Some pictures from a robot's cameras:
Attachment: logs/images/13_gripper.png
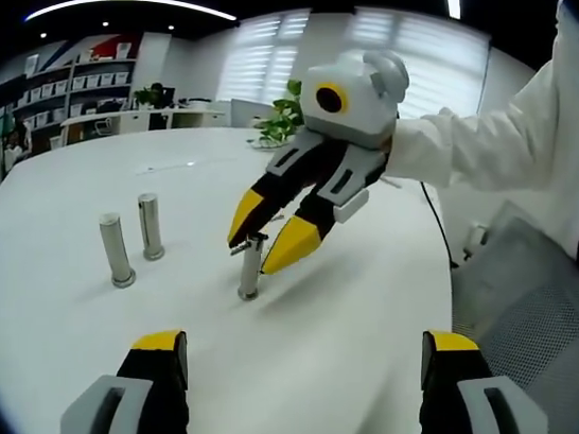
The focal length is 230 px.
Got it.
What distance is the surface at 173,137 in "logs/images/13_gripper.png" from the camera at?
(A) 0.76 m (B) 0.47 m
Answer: A
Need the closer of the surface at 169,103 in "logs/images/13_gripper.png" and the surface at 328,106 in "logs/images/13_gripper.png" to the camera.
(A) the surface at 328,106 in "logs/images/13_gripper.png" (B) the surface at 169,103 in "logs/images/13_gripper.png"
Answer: A
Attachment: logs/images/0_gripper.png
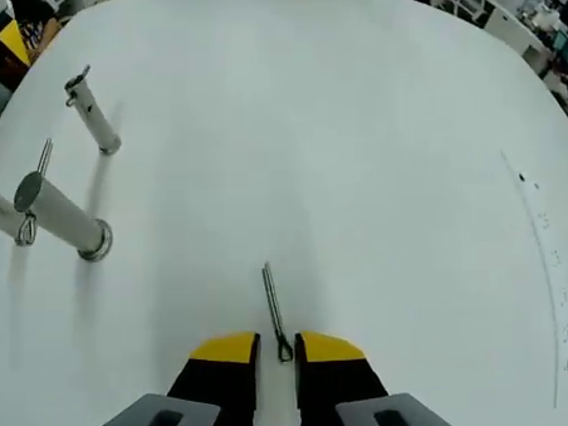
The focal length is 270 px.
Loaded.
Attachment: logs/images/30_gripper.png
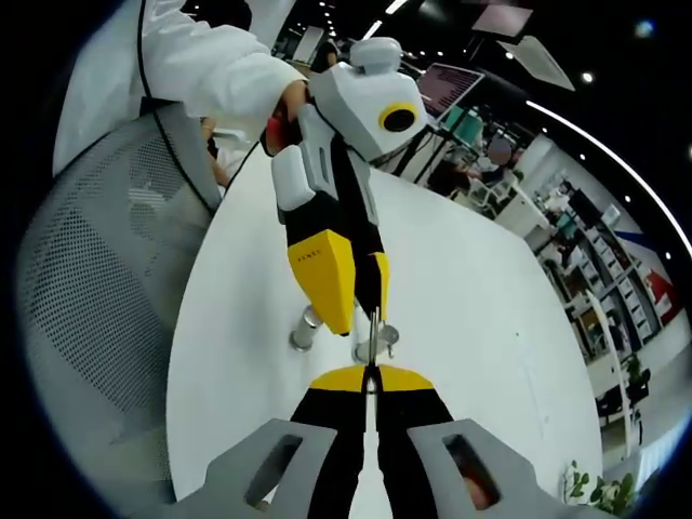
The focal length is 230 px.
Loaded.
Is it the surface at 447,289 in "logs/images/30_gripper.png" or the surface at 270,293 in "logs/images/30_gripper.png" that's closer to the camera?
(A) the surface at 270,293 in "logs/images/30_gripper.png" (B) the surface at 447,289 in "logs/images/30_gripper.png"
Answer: A
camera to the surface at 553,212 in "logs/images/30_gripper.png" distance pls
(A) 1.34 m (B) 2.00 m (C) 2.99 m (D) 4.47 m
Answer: C
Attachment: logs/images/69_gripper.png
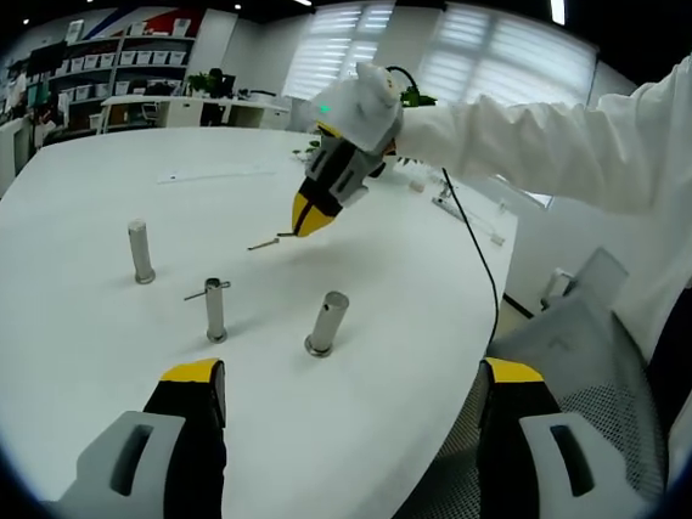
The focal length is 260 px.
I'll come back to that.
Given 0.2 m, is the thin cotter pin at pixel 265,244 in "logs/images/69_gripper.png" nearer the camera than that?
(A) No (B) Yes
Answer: A
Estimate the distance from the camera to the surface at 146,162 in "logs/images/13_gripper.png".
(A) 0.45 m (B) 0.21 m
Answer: A
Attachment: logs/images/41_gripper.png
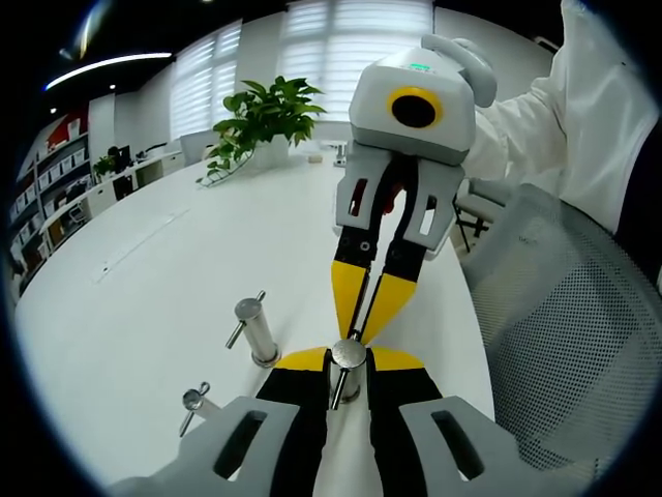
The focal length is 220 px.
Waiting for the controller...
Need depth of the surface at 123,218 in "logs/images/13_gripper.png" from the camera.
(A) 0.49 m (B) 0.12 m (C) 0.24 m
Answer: C
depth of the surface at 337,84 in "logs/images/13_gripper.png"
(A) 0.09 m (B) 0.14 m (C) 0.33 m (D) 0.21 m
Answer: B
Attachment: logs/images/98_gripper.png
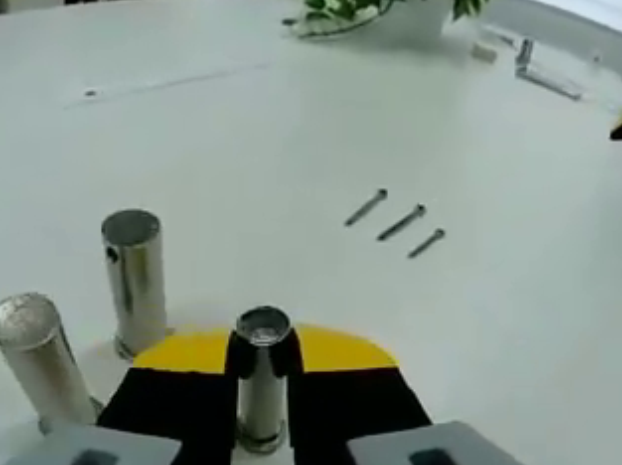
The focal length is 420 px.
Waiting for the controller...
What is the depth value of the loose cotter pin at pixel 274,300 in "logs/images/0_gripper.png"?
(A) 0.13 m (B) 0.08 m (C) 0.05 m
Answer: A
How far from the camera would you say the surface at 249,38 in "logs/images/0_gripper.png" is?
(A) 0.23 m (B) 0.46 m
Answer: A
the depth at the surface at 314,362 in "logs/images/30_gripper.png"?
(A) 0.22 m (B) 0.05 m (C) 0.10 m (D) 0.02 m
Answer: A
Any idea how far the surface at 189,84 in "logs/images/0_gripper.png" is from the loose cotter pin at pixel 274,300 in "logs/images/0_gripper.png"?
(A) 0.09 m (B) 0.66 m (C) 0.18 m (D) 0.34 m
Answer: C
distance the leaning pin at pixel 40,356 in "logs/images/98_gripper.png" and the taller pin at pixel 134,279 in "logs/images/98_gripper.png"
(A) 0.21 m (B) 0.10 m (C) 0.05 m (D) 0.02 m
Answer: C
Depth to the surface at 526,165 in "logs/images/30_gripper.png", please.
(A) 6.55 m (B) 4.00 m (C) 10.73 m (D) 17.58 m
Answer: B
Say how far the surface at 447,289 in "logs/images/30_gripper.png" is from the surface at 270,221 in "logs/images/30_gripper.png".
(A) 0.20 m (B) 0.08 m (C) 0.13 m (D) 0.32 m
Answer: D
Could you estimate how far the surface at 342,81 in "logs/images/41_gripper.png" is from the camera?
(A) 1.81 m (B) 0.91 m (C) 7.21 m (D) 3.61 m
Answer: A
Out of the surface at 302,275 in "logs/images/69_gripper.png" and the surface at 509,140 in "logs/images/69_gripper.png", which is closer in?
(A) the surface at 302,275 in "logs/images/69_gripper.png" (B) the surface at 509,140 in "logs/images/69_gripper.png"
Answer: B
